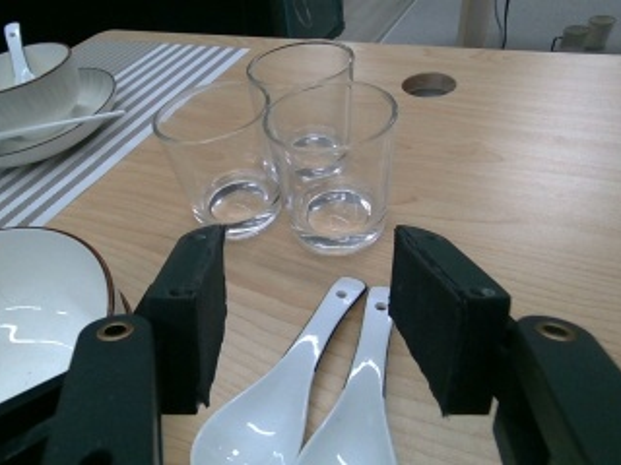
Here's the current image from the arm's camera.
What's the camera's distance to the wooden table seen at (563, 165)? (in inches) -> About 12 in from the camera.
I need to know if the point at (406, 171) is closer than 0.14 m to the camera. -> no
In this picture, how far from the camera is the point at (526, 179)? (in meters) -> It's 0.30 m away.
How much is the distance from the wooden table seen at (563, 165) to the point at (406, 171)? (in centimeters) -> Around 11 cm, point to point.
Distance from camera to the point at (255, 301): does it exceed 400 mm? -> no
